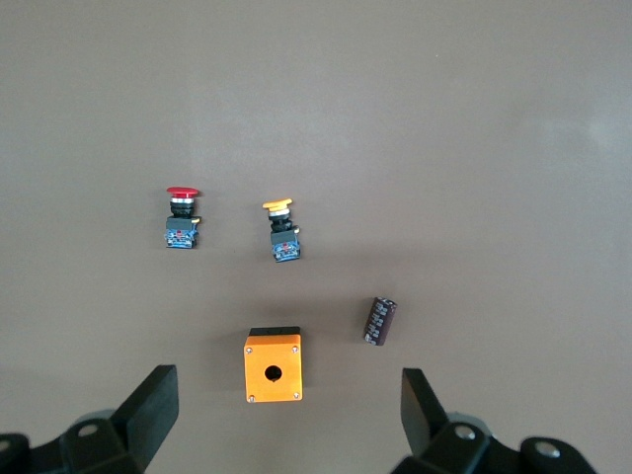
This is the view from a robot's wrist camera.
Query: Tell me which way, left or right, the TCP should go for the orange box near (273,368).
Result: That's left.
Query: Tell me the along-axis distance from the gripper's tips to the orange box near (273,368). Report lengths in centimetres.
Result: Close to 32.6 centimetres.
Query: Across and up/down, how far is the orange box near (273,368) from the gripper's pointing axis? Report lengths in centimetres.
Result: It's 4.6 centimetres left and 15.1 centimetres down.
